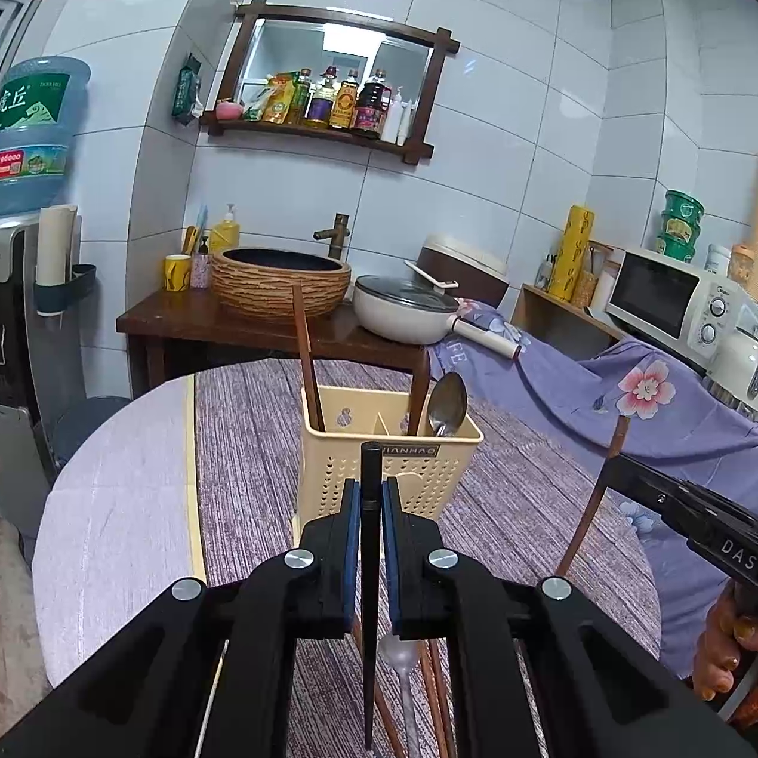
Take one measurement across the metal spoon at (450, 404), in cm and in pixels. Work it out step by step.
Real size ≈ 3.5 cm
Opposite edges: (428, 401), (467, 407)
Size in pixels = sqrt((467 - 428)^2 + (407 - 401)^2) = 39 px
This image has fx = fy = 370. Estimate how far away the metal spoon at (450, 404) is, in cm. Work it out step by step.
Depth = focal length * real size / size in pixels = 370 * 3.5 / 39 = 33.2 cm
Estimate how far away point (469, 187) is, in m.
1.127
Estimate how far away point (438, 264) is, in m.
1.038
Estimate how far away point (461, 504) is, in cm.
44.0
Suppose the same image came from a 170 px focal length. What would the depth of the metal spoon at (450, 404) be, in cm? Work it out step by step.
Depth = focal length * real size / size in pixels = 170 * 3.5 / 39 = 15.3 cm
